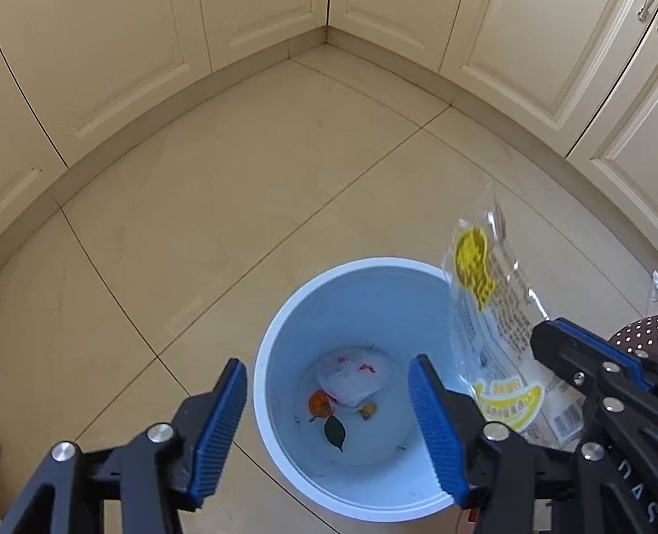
Estimate how far from the lens the spot at (431,518) is. (Unit: inches)
Answer:
approx. 16.6 in
Do you think the spot at (85,276) or the spot at (528,246) is closer to the camera?
Answer:
the spot at (85,276)
Quick one: the spot at (553,298) or the spot at (389,309), which is farther out from the camera?
Answer:
the spot at (553,298)
